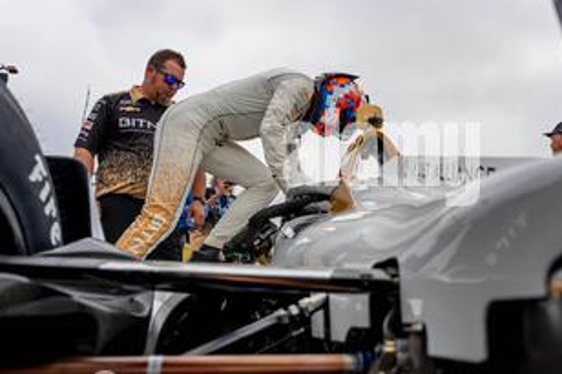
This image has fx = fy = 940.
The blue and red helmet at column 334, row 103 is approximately 0.21 m in width.
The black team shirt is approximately 0.54 m in width.
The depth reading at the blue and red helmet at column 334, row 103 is 4.55 m.
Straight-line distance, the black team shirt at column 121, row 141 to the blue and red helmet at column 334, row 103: 1.23 m.
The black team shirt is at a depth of 4.97 m.
